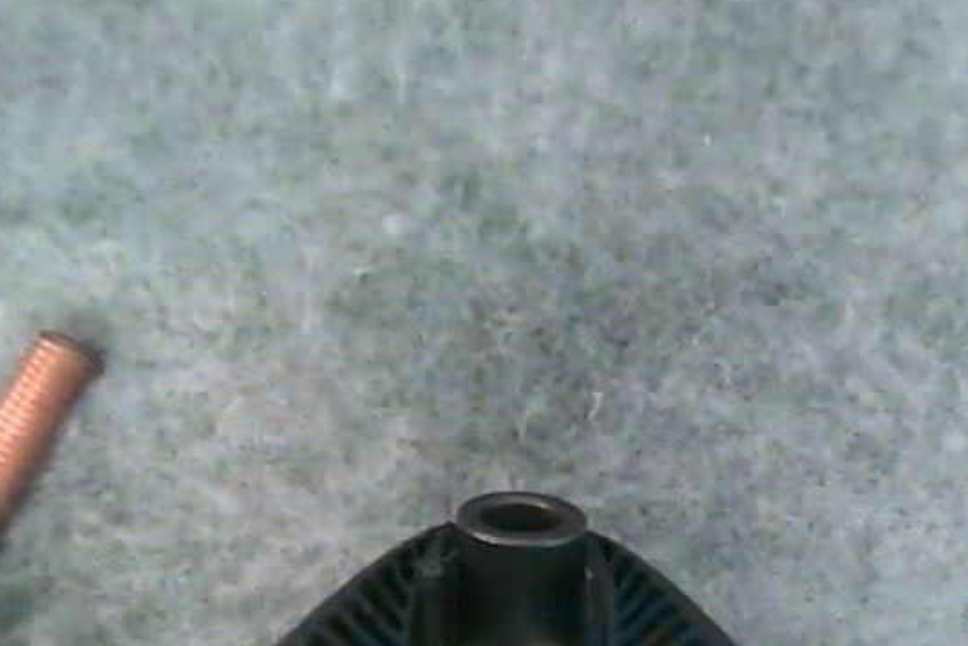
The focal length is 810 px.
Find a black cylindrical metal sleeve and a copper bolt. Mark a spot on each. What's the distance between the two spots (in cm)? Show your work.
Black cylindrical metal sleeve: at (521, 540), depth ~ 11.2 cm
Copper bolt: at (58, 366), depth ~ 13.0 cm
Difference in the image plane ~ 7.9 cm
Depth difference = 13.0 - 11.2 = 1.8 cm
Straight-line distance = sqrt(difference in the image plane**2 + depth difference**2) = sqrt(7.9**2 + 1.8**2) = 8.1 cm
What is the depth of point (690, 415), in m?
0.140
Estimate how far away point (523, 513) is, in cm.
12.3
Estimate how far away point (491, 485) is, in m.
0.139
